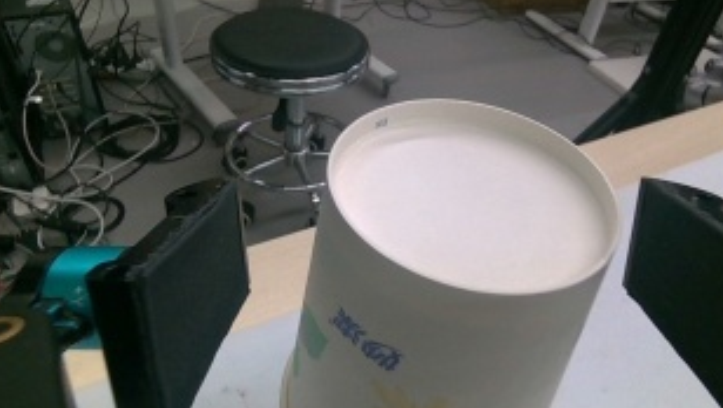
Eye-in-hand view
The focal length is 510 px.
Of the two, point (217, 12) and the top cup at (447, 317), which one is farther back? Point (217, 12).
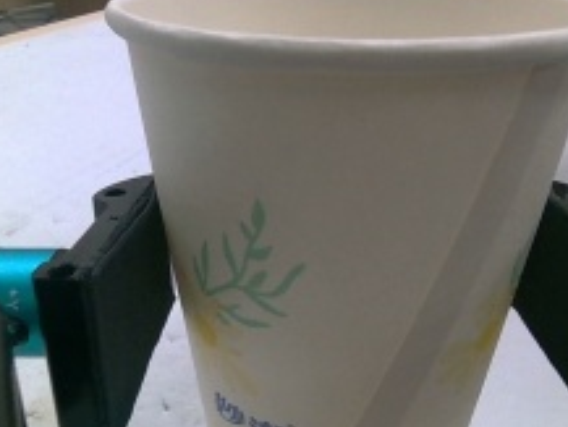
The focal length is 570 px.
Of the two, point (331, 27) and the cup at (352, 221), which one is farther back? Point (331, 27).
